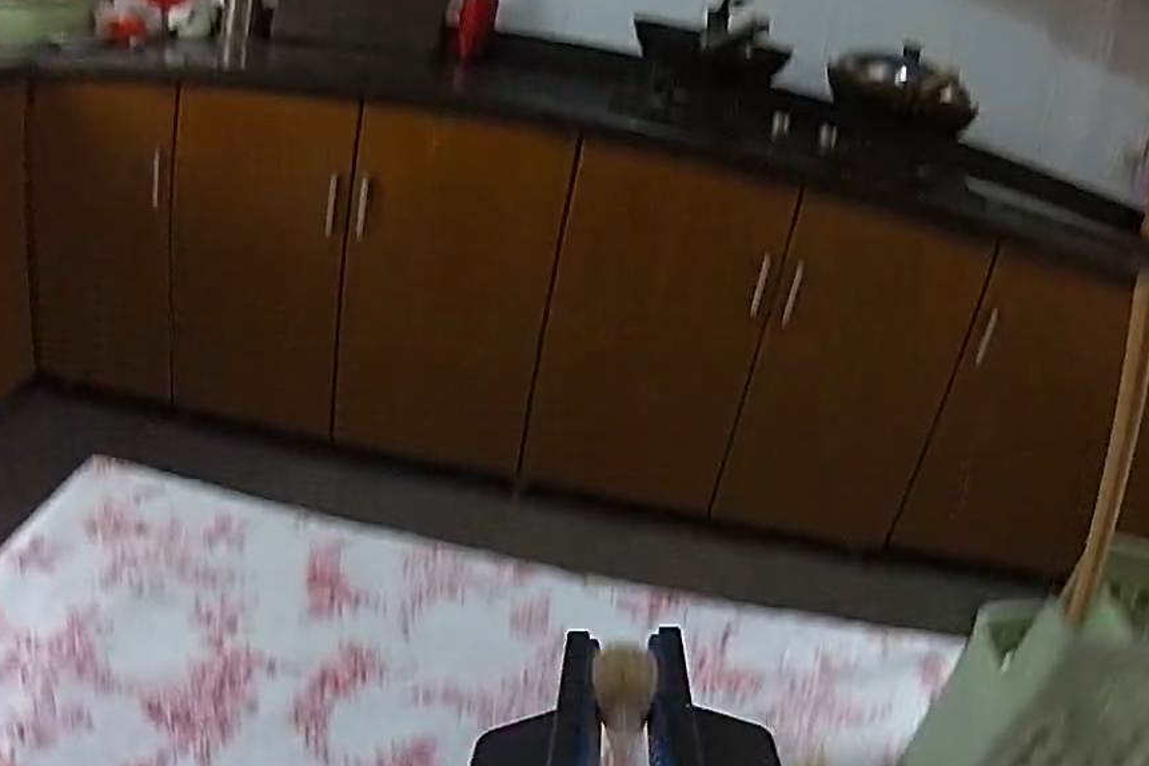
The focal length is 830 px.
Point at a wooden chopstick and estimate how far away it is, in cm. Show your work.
Pixel: (621, 679)
Opposite edges: (624, 641), (624, 731)
Apparent size = 731 − 641 = 90 px
Physical size ≈ 1.4 cm
Depth = focal length × physical size / apparent size = 830 × 1.4 / 90 = 12.9 cm
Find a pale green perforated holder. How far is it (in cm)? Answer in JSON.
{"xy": [1080, 714], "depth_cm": 25.4}
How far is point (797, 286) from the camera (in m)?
1.36
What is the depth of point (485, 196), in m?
1.30
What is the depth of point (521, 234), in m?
1.33
